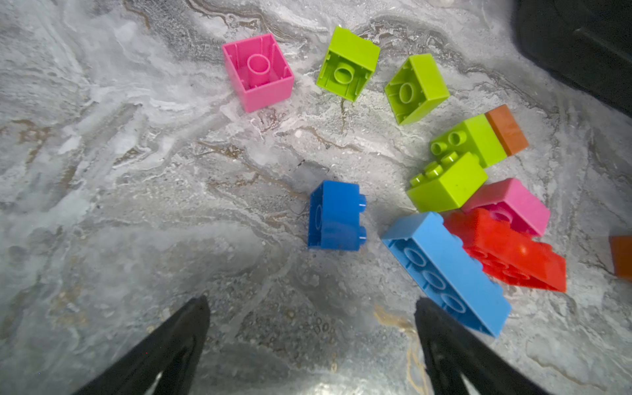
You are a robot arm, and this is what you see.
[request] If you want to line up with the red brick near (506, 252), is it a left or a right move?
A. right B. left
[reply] A
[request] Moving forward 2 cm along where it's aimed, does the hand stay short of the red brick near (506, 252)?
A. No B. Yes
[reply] B
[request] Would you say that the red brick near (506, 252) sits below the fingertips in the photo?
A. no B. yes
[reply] A
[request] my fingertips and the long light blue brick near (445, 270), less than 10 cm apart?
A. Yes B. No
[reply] A
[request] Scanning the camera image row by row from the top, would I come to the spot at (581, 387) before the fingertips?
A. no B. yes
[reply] A
